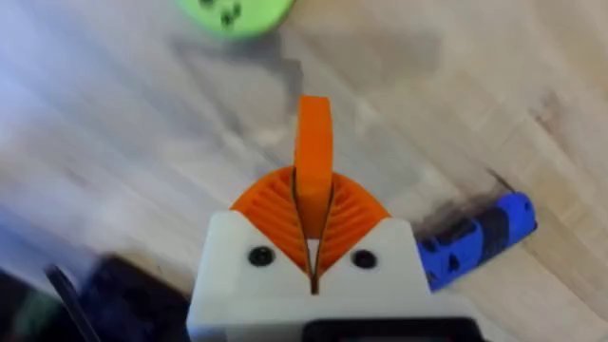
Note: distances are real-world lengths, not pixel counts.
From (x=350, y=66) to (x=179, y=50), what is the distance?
133 millimetres

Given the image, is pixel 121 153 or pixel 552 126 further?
pixel 552 126

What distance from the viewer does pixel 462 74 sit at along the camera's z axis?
11.67 inches

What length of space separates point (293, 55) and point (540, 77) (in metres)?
0.22

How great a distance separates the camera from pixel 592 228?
374 mm

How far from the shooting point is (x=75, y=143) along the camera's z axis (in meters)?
0.28

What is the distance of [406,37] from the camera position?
0.916 feet

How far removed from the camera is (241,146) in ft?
0.97

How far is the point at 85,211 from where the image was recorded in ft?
0.98

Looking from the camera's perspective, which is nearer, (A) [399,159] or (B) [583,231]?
(A) [399,159]

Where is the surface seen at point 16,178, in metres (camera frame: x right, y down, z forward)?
(-0.235, 0.010, 0.281)

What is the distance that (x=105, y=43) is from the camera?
25.3 centimetres

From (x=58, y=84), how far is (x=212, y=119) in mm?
114

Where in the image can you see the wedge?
(313,133)

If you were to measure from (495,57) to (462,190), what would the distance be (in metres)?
0.12

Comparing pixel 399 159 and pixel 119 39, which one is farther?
pixel 399 159

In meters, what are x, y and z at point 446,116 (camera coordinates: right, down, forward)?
(0.123, -0.044, 0.309)

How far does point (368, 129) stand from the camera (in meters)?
0.30
